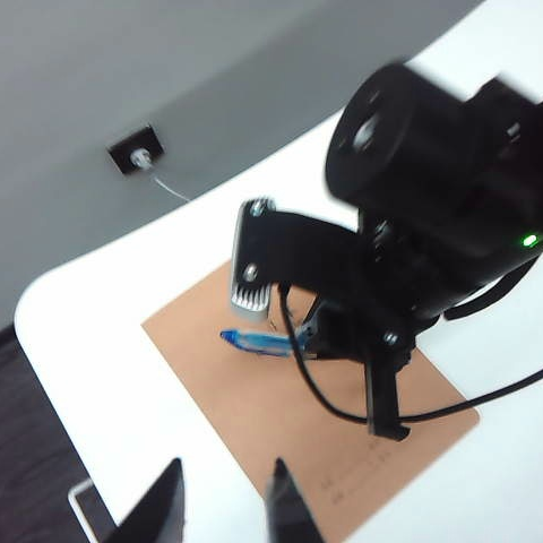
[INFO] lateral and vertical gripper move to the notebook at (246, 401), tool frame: left 20mm / down 233mm
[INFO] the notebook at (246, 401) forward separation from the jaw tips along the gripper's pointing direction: 270mm
